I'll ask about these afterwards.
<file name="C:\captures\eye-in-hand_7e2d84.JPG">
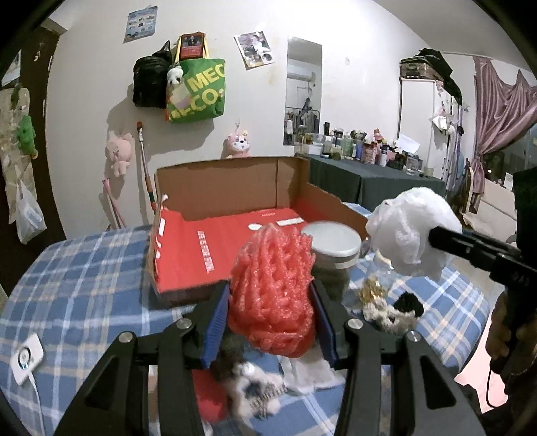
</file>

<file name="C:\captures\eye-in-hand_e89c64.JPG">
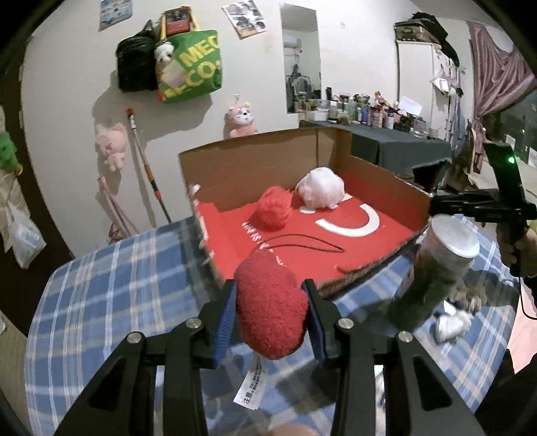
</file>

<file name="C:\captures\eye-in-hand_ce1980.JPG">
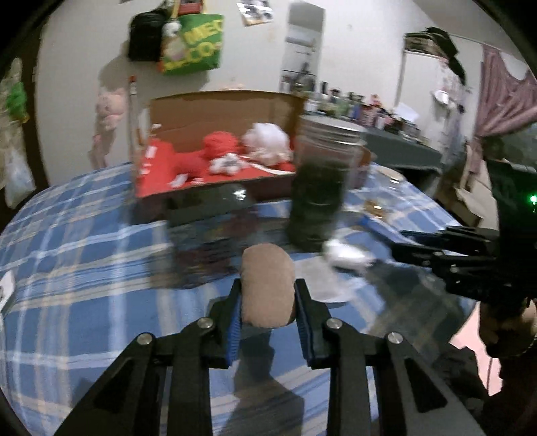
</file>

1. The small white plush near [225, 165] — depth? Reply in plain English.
Measured from the camera, the small white plush near [225, 165] is 316 mm away.
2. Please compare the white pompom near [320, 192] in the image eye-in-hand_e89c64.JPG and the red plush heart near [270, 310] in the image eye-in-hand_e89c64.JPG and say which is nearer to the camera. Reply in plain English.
Between the white pompom near [320, 192] in the image eye-in-hand_e89c64.JPG and the red plush heart near [270, 310] in the image eye-in-hand_e89c64.JPG, the one closer to the camera is the red plush heart.
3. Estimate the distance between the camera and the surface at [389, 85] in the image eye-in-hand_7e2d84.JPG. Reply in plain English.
The surface at [389, 85] in the image eye-in-hand_7e2d84.JPG appears at a camera distance of 1365 mm.
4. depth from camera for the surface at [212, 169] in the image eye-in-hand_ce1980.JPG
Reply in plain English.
Relative to the camera, the surface at [212, 169] in the image eye-in-hand_ce1980.JPG sits at a depth of 312 mm.
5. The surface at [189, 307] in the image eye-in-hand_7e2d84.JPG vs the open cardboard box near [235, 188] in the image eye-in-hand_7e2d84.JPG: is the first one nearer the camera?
Yes.
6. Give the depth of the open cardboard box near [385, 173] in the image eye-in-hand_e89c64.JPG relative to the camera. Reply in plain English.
The distance from the camera to the open cardboard box near [385, 173] in the image eye-in-hand_e89c64.JPG is 349 mm.
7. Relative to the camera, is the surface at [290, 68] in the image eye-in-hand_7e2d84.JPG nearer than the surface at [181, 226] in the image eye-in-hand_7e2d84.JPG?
No.
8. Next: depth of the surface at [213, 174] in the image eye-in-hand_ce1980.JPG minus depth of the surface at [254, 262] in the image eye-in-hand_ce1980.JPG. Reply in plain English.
How much farther the surface at [213, 174] in the image eye-in-hand_ce1980.JPG is than the surface at [254, 262] in the image eye-in-hand_ce1980.JPG from the camera: 207 mm.
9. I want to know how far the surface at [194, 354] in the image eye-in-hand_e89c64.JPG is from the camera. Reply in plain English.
The surface at [194, 354] in the image eye-in-hand_e89c64.JPG sits 62 mm from the camera.
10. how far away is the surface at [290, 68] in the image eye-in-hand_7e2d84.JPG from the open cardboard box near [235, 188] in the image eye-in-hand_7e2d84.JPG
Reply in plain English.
The direct distance between the open cardboard box near [235, 188] in the image eye-in-hand_7e2d84.JPG and the surface at [290, 68] in the image eye-in-hand_7e2d84.JPG works out to 1220 mm.
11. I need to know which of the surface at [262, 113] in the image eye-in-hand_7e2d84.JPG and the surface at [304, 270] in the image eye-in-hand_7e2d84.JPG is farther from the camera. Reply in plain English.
Of the surface at [262, 113] in the image eye-in-hand_7e2d84.JPG and the surface at [304, 270] in the image eye-in-hand_7e2d84.JPG, the more remote from the camera is the surface at [262, 113] in the image eye-in-hand_7e2d84.JPG.
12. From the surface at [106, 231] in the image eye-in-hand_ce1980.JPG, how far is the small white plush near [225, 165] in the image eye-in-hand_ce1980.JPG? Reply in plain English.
Measured in 3D, the distance from the surface at [106, 231] in the image eye-in-hand_ce1980.JPG to the small white plush near [225, 165] in the image eye-in-hand_ce1980.JPG is 207 mm.
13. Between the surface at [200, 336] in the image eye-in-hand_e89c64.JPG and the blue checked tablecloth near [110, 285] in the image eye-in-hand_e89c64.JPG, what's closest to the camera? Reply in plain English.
Out of the surface at [200, 336] in the image eye-in-hand_e89c64.JPG and the blue checked tablecloth near [110, 285] in the image eye-in-hand_e89c64.JPG, closest to the camera is the surface at [200, 336] in the image eye-in-hand_e89c64.JPG.
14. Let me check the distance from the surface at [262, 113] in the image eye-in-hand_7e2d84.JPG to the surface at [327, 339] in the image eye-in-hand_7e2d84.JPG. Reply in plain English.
As the crow flies, the surface at [262, 113] in the image eye-in-hand_7e2d84.JPG to the surface at [327, 339] in the image eye-in-hand_7e2d84.JPG is 1396 mm.
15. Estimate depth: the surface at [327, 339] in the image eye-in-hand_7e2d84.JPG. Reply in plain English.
Measured from the camera, the surface at [327, 339] in the image eye-in-hand_7e2d84.JPG is 73 mm away.
